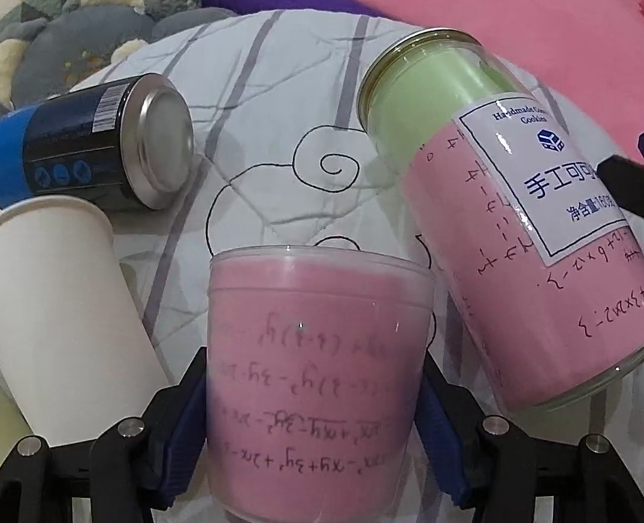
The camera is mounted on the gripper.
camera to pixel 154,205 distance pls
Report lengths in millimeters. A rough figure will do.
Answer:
Somewhere near 152 millimetres.
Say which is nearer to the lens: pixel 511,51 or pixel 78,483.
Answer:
Pixel 78,483 is closer.
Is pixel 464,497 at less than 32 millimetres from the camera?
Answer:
no
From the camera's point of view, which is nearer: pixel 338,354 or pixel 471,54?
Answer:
Pixel 338,354, it seems.
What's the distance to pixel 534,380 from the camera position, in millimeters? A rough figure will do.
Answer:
Depth: 82 millimetres.
